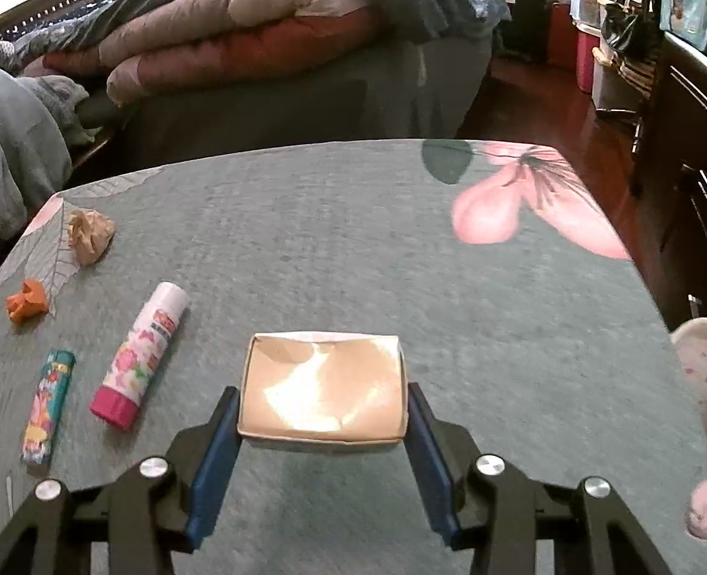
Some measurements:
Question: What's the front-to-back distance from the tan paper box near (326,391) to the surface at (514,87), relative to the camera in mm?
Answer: Subtracting the depth of the tan paper box near (326,391) from that of the surface at (514,87) gives 1664 mm.

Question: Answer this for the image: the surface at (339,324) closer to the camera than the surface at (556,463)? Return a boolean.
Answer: false

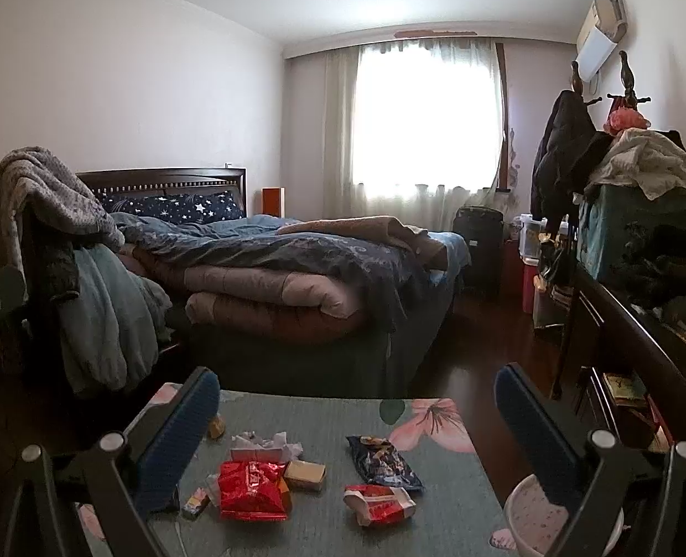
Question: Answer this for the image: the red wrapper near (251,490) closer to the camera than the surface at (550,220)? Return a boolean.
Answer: true

